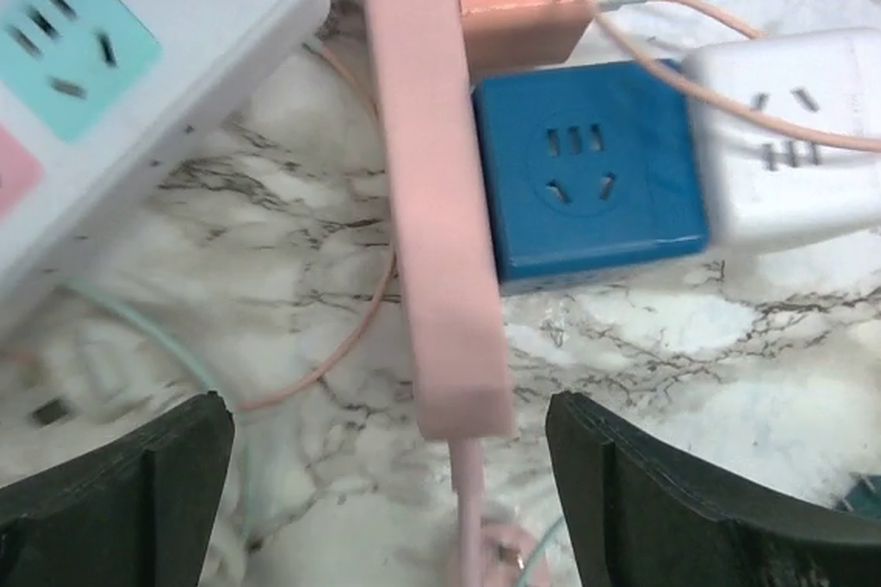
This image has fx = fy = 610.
- Relative to the TCP, is the white plug at x=778, y=193 off to the right?
- yes
- Relative to the gripper, how far over to the left or right is the white power strip at x=71, y=71? [cm]
- Should be 7.6 centimetres left.
- In the direction the gripper is pointing, how far off is the white power strip at x=71, y=71? [cm]
- The white power strip at x=71, y=71 is 6.1 centimetres ahead.
- How far forward until the jaws are level with the white plug at x=778, y=193? [cm]
- Roughly 5.2 centimetres ahead of the tips.
